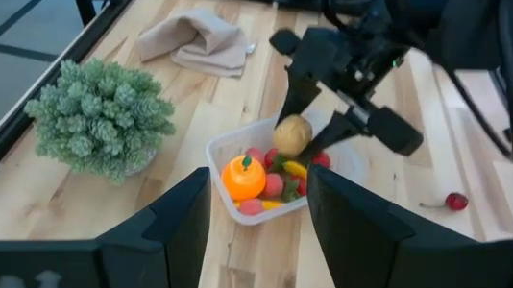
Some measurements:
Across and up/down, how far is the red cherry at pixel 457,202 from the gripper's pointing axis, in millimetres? right by 275 mm; down by 166 mm
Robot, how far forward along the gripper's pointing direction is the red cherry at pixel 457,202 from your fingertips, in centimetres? around 23.3 cm
